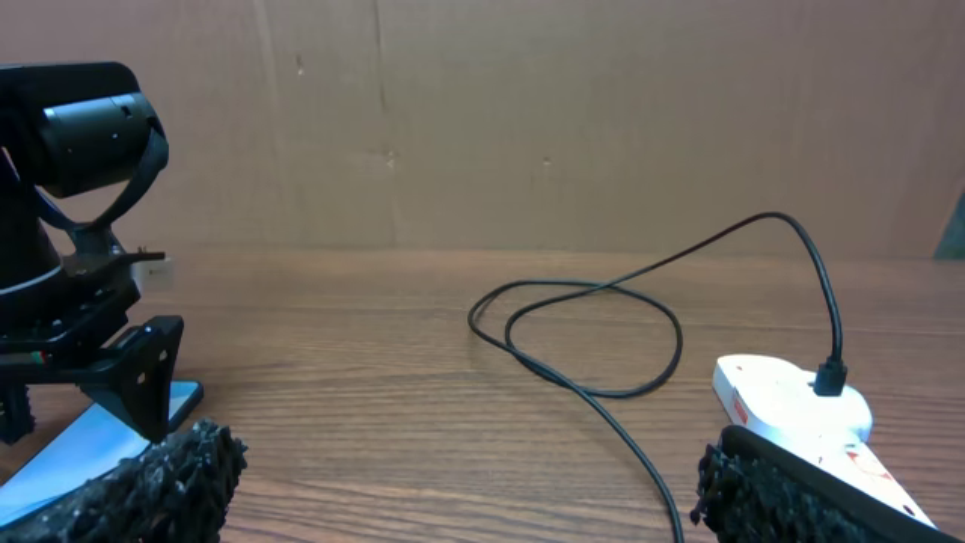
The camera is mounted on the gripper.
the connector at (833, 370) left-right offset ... 205 mm to the right
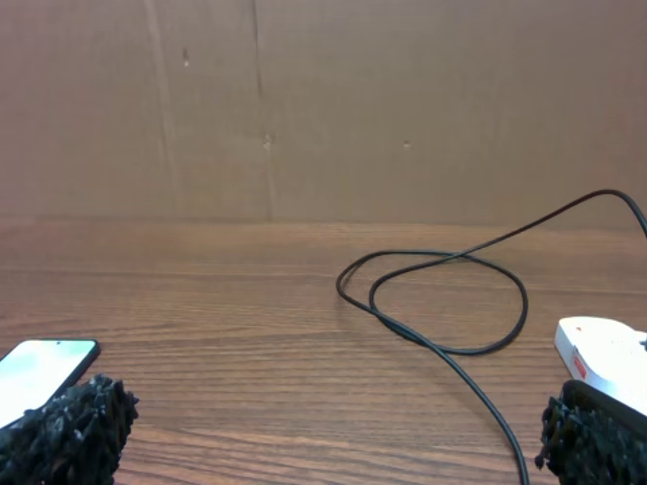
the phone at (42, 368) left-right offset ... 252 mm to the left
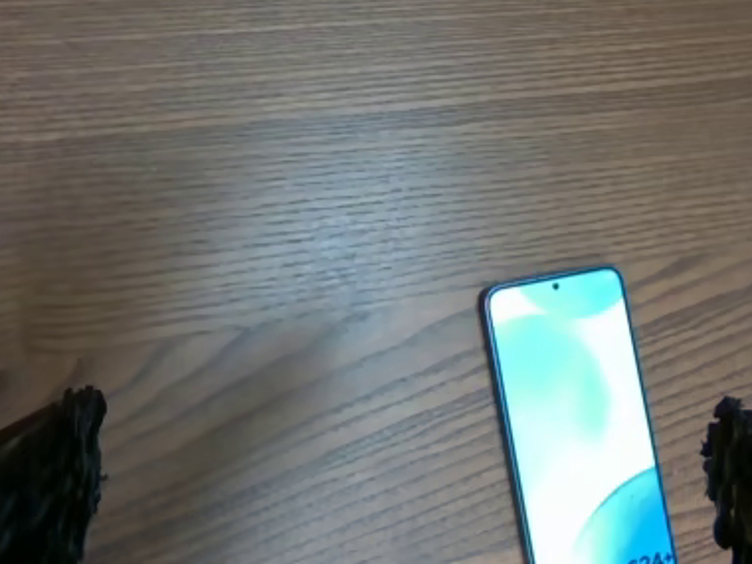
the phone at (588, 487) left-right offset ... 85 mm to the right
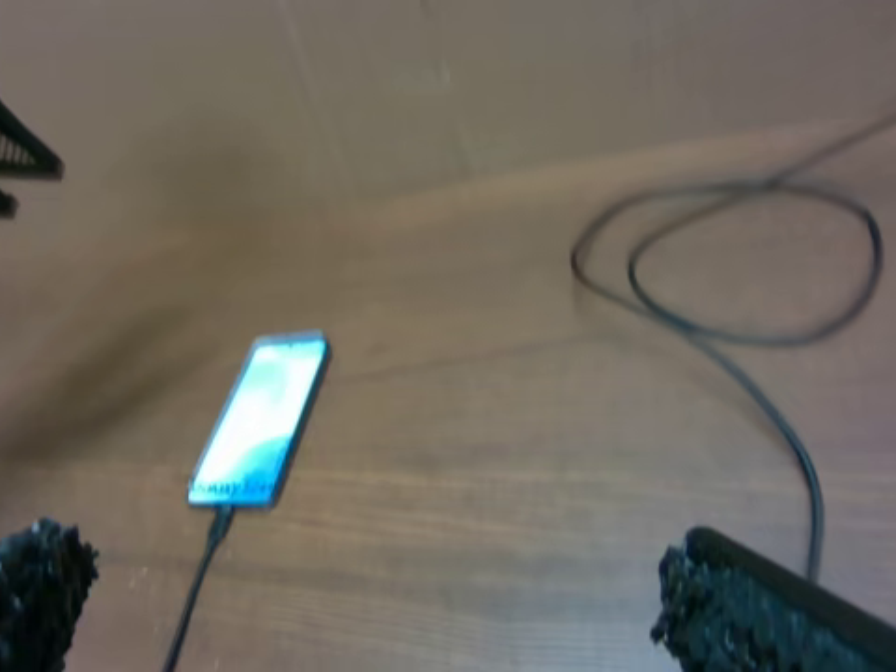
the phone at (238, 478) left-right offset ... 107 mm to the left
